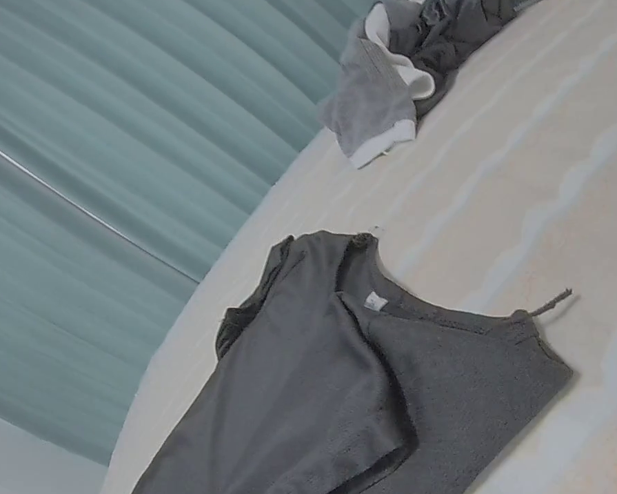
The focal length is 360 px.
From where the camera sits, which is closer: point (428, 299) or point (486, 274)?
point (486, 274)

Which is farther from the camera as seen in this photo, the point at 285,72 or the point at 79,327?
the point at 79,327

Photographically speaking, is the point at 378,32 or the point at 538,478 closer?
the point at 538,478

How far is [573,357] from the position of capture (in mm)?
88

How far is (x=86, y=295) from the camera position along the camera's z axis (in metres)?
1.82

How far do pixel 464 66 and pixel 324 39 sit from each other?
1331 millimetres

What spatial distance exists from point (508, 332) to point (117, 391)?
7.941ft

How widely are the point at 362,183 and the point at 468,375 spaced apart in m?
0.32

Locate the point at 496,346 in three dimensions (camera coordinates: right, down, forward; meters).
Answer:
(0.066, 0.033, 0.111)

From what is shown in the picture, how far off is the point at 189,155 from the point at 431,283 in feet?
5.45

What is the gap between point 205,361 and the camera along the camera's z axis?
52.6 cm

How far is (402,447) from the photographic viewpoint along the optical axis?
114 mm

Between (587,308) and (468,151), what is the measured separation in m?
0.18

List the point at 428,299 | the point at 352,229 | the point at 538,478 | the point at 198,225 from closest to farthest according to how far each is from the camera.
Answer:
the point at 538,478
the point at 428,299
the point at 352,229
the point at 198,225

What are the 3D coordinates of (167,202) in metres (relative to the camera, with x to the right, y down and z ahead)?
(-0.654, -0.225, 1.720)

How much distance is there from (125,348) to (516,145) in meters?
2.16

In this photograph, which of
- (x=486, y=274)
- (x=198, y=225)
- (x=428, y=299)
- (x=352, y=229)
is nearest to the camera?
(x=486, y=274)

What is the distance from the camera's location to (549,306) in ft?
0.35

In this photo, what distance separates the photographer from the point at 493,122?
25.5cm

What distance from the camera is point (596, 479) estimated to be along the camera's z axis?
0.189ft

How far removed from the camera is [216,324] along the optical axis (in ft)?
1.99

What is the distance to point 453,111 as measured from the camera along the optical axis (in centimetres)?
34.4

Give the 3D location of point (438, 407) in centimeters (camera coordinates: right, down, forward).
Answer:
(4.7, 5.7, 11.5)
